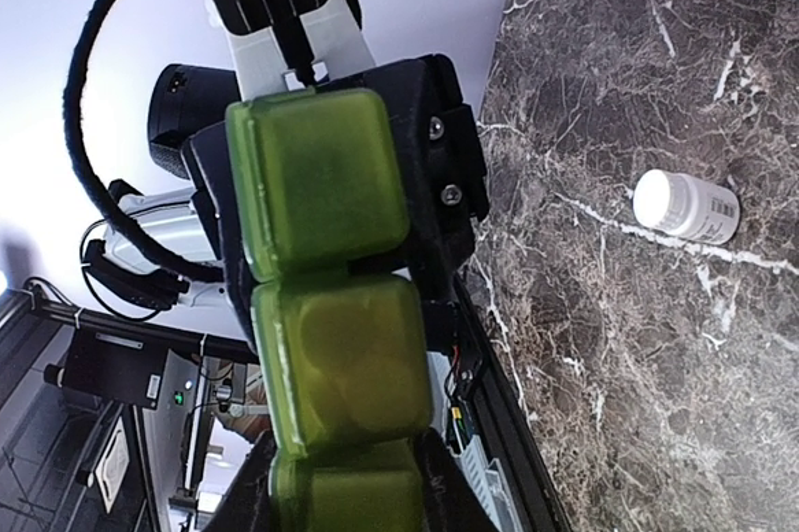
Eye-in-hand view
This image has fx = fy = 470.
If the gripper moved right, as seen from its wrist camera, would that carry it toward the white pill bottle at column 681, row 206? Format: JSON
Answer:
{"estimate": "yes"}
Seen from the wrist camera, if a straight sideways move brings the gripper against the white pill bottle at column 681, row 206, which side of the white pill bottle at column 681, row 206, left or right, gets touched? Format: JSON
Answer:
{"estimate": "left"}
